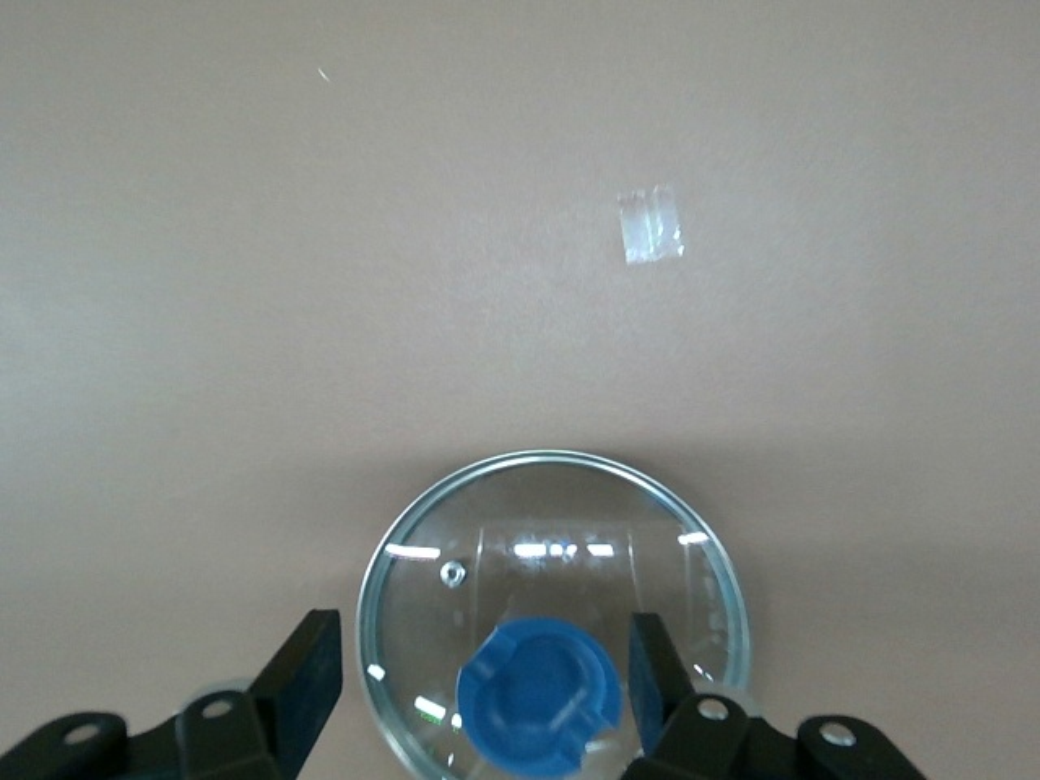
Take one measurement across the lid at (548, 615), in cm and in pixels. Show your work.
True span: about 17.1 cm
Endpoints: (358, 615), (745, 615)
Span in the image = 745 - 358 = 387 px
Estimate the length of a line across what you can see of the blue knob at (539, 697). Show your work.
True span: about 5.1 cm
Endpoints: (481, 648), (588, 739)
Span in the image = sqrt((588 - 481)^2 + (739 - 648)^2) = 140 px
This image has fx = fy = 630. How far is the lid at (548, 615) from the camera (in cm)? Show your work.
Depth = focal length * true span / span in the image = 630 * 17.1 / 387 = 27.8 cm
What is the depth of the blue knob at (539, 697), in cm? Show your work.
Depth = focal length * true span / span in the image = 630 * 5.1 / 140 = 22.9 cm
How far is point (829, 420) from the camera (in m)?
0.263
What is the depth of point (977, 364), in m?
0.256
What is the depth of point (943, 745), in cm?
26.5
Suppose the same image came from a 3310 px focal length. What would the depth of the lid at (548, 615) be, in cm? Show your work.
Depth = focal length * true span / span in the image = 3310 * 17.1 / 387 = 146.3 cm
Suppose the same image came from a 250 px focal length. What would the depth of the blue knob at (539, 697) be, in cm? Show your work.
Depth = focal length * true span / span in the image = 250 * 5.1 / 140 = 9.1 cm
